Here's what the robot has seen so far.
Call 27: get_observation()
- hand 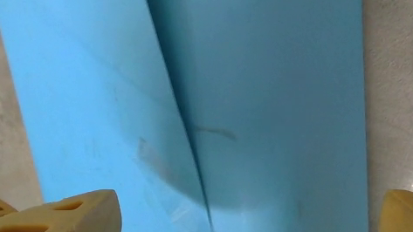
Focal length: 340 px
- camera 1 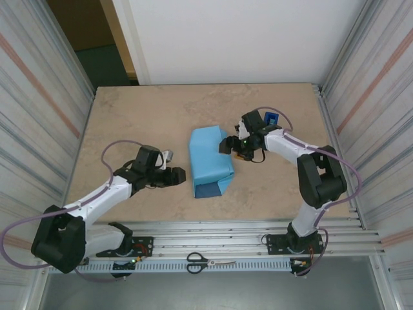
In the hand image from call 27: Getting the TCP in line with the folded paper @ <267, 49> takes 0.4cm to the right and 3.9cm up.
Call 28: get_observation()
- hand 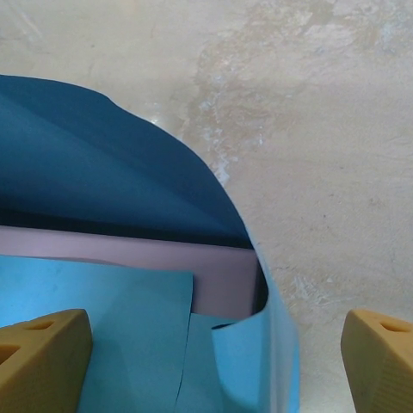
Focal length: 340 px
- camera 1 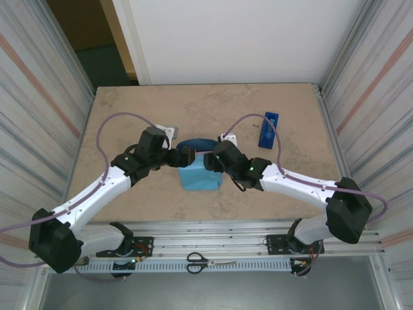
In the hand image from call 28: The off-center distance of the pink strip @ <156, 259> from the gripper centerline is 1.8cm to the left.
